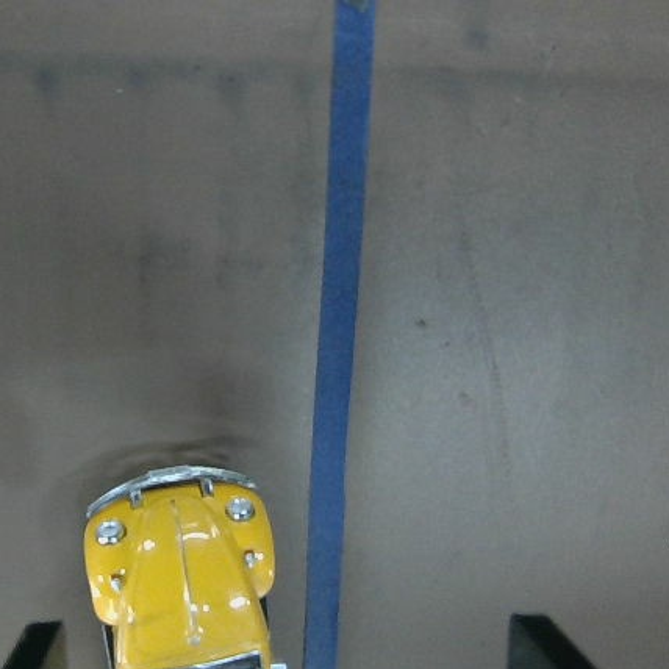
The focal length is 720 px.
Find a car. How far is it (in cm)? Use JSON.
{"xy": [178, 540], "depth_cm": 17.7}
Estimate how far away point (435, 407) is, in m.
0.21
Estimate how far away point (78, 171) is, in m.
0.17
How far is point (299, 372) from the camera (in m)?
0.20
